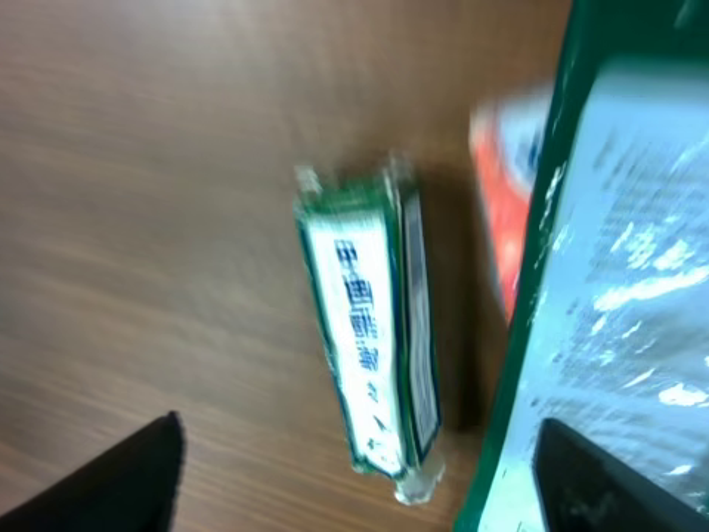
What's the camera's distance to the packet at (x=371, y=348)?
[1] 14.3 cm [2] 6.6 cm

[1] 14.3 cm

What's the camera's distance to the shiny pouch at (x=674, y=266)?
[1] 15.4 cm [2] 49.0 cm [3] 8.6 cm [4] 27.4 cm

[3] 8.6 cm

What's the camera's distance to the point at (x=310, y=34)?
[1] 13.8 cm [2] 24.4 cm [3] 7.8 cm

[1] 13.8 cm

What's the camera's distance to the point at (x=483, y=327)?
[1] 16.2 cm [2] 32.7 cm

[1] 16.2 cm

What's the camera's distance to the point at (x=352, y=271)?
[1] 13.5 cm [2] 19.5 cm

[1] 13.5 cm

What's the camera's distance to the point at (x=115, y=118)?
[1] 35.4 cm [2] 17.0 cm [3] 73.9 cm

[2] 17.0 cm

